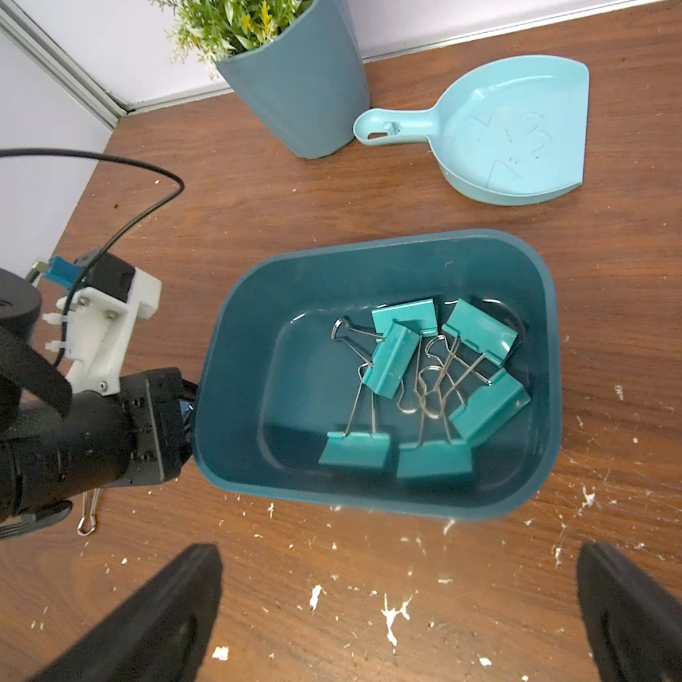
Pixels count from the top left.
Which side edge, left or right, could the blue clip @ [493, 405] reach only after the longer sideways trip?
Answer:
left
If the photo were rotated 360 degrees, which side would the blue clip @ [493, 405] end up on, right or left?
Answer:
right
If I nudge the light blue dustpan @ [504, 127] horizontally to increase its separation from the gripper, does it move left or right?
Answer:
right
